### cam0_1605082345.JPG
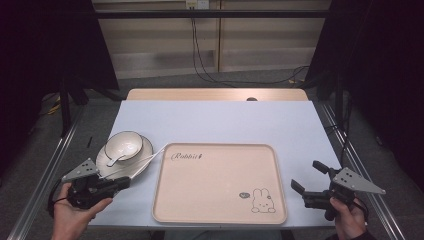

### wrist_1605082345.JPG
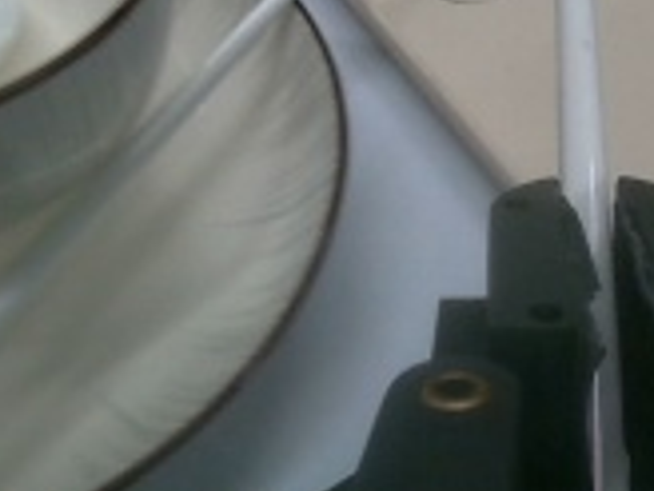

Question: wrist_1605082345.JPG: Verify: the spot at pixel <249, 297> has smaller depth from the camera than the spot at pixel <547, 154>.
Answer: yes

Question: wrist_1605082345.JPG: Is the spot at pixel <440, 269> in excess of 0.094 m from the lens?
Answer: yes

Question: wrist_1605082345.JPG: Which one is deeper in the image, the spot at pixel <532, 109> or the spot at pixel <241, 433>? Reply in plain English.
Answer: Comparing how far the spot at pixel <241, 433> and the spot at pixel <532, 109> are from the camera, the farther is the spot at pixel <532, 109>.

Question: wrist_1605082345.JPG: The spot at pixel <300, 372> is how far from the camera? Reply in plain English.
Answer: From the lens, the spot at pixel <300, 372> is about 0.197 m away.

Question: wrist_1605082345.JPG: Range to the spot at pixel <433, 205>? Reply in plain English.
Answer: Relative to the camera, the spot at pixel <433, 205> sits at a depth of 0.223 m.

